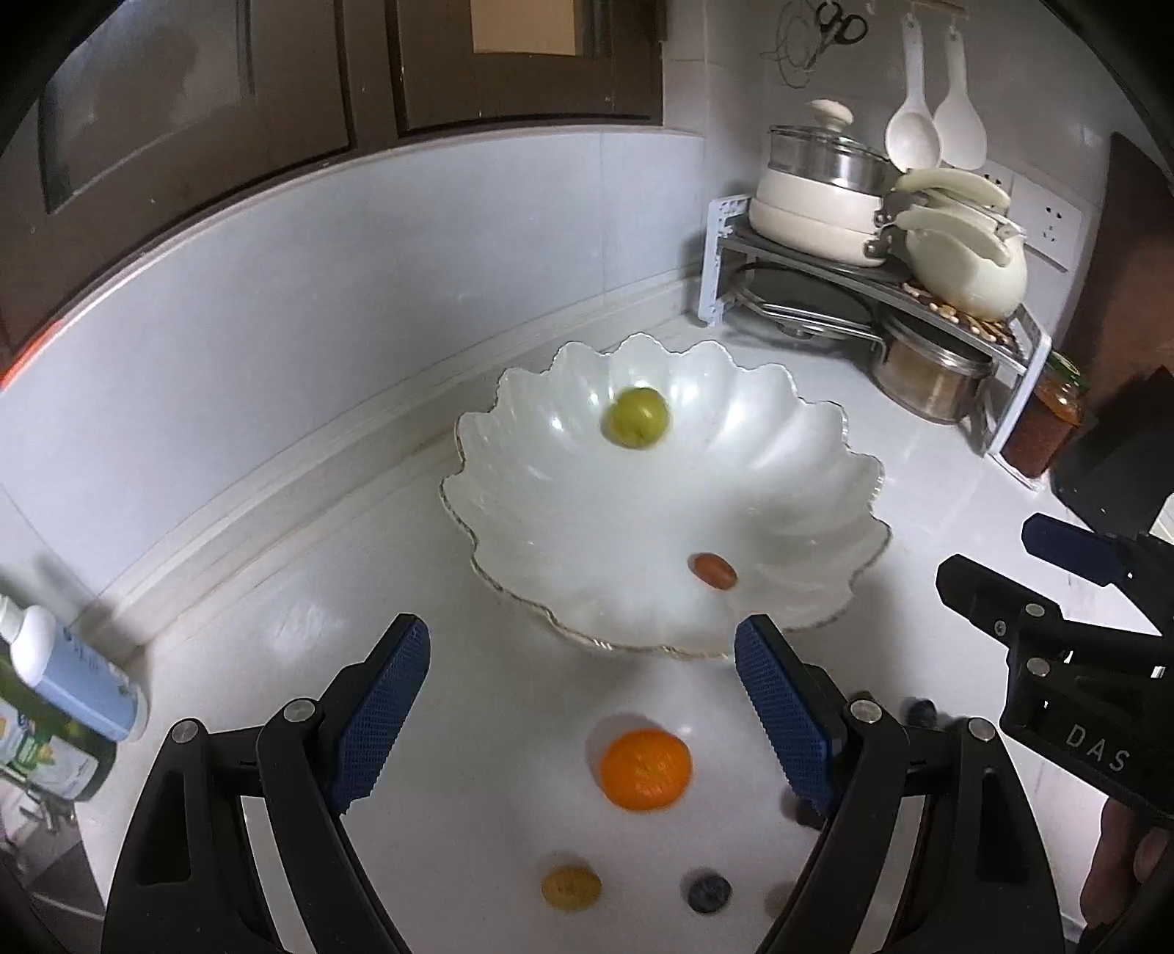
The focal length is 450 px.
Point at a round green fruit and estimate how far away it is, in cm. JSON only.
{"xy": [635, 416], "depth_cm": 34.1}
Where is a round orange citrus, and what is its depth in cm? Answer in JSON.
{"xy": [646, 768], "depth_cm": 17.7}
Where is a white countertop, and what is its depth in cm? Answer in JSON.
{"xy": [918, 514], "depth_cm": 31.3}
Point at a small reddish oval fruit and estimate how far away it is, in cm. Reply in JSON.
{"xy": [712, 570], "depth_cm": 26.7}
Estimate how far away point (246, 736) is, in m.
0.061
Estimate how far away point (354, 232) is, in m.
0.247
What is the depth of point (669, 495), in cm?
32.8
